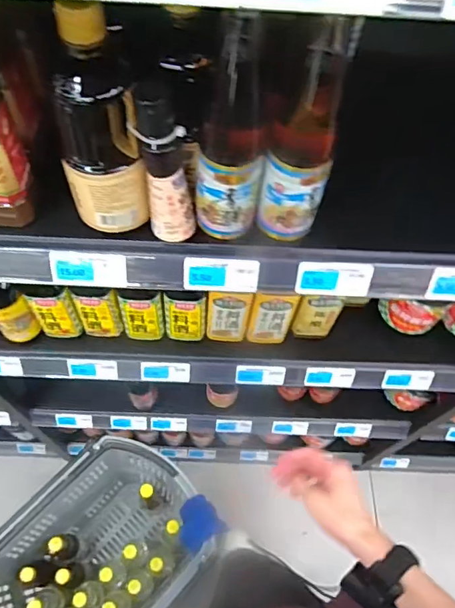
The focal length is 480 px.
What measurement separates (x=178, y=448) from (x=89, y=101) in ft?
3.775

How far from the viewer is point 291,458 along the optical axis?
59.5cm

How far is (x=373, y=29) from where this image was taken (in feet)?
2.367

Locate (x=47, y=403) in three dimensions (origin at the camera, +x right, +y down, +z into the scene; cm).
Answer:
(-41.5, 23.0, 107.4)

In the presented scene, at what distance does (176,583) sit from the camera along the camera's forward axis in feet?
3.264

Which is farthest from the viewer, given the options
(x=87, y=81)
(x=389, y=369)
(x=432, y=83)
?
(x=389, y=369)

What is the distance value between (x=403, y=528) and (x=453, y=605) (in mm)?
1465

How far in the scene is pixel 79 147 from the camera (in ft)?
1.360

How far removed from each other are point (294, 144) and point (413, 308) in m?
0.417

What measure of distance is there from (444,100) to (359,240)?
241mm

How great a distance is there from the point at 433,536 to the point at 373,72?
159.2cm

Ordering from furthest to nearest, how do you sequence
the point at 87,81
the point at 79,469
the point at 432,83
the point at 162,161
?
the point at 79,469
the point at 432,83
the point at 162,161
the point at 87,81

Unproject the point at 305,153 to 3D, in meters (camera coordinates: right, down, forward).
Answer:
(0.068, -0.131, 0.433)

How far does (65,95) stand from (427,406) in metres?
0.998

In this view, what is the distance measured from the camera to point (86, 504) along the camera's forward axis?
1.249 m

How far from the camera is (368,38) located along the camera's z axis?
0.728 m

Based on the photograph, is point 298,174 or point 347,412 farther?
point 347,412

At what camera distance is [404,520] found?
5.619 ft

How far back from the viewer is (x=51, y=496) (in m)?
1.049

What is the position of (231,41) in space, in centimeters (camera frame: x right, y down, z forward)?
(0.3, -18.4, 35.1)

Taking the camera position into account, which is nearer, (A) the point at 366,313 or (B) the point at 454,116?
(B) the point at 454,116

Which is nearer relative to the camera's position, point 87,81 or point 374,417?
point 87,81

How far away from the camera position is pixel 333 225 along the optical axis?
0.859 meters
